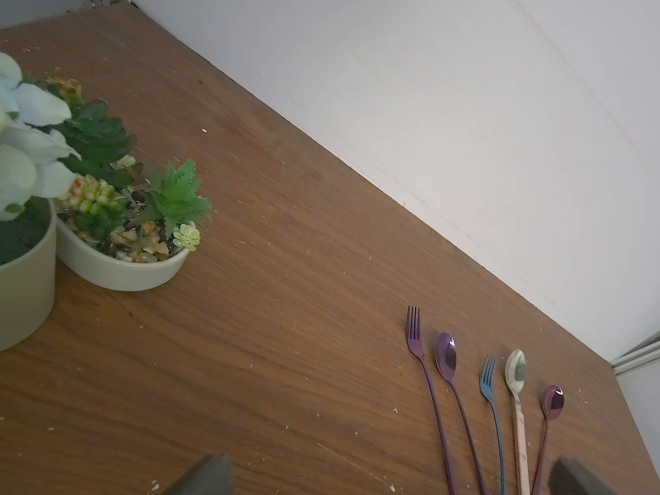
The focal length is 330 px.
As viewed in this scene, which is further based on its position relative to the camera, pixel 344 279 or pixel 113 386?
pixel 344 279

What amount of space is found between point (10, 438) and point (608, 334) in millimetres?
995

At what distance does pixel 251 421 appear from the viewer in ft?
0.901

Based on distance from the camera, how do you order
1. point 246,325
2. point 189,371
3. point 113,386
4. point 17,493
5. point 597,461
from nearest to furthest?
point 17,493, point 113,386, point 189,371, point 246,325, point 597,461

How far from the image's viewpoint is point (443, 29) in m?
0.472

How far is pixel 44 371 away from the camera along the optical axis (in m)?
0.240

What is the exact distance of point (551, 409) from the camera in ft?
1.539

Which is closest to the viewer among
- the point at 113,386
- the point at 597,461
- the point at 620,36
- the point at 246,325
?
the point at 113,386

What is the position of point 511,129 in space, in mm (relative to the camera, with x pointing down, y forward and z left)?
(-182, 515, -301)

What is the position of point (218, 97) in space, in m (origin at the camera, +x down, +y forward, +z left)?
(-0.203, 0.536, 0.156)

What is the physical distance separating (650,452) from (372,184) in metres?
0.859

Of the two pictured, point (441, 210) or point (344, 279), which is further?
point (441, 210)

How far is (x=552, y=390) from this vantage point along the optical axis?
1.598 ft

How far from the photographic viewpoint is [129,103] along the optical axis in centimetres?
43.4

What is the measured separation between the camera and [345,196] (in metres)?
0.557

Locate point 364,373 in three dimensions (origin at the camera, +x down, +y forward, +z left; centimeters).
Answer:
(13.1, 35.7, -4.0)

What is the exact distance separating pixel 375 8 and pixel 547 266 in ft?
1.809

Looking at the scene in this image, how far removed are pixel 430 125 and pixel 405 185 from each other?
0.356ft

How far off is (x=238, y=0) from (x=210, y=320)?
444 millimetres

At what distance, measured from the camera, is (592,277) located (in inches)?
24.79

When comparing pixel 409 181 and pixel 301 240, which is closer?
pixel 301 240

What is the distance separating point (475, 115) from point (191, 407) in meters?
0.527

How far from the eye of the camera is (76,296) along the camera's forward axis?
0.276 metres
